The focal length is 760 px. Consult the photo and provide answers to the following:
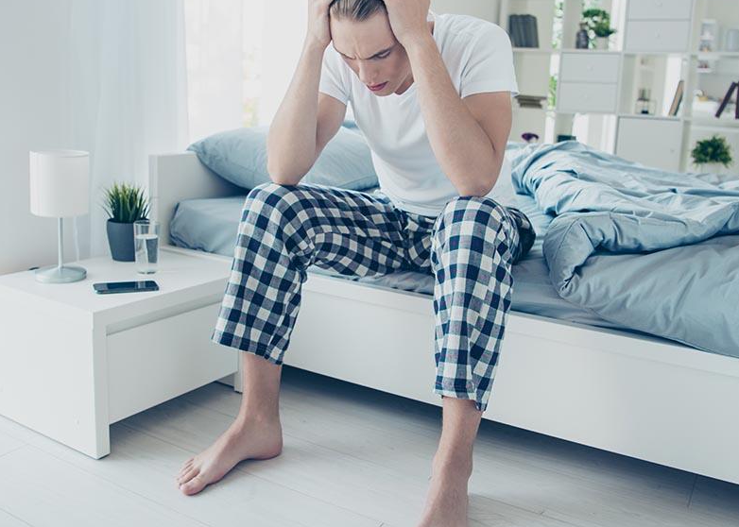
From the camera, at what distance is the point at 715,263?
1.38m

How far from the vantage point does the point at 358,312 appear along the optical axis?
1704mm

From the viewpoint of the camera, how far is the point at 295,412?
178 centimetres

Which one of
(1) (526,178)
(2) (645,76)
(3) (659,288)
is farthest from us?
(2) (645,76)

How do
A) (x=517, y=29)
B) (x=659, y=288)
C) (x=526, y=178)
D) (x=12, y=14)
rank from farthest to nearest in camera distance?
(x=517, y=29) → (x=526, y=178) → (x=12, y=14) → (x=659, y=288)

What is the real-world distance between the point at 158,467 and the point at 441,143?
843 mm

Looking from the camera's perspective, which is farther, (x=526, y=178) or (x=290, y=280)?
(x=526, y=178)

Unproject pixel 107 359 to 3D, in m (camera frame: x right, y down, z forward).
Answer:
(-0.52, 0.19, 1.51)

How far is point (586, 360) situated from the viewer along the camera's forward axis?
1.46 m

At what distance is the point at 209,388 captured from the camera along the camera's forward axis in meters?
1.93

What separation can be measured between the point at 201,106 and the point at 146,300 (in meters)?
0.89

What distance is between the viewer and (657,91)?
7.15m

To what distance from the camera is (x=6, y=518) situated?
1.31 metres

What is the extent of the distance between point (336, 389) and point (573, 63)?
288 cm

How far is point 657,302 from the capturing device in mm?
1359

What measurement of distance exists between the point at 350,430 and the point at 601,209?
73 cm

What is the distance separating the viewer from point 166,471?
1.50 meters

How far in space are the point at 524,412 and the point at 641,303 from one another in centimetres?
34

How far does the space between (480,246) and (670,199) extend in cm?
82

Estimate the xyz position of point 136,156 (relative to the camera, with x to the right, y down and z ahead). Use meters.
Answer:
(-0.63, -0.29, 2.05)

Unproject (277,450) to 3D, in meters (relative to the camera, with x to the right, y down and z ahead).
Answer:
(-0.19, 0.38, 1.55)

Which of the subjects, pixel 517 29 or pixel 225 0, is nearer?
pixel 225 0

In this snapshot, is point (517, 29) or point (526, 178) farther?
point (517, 29)
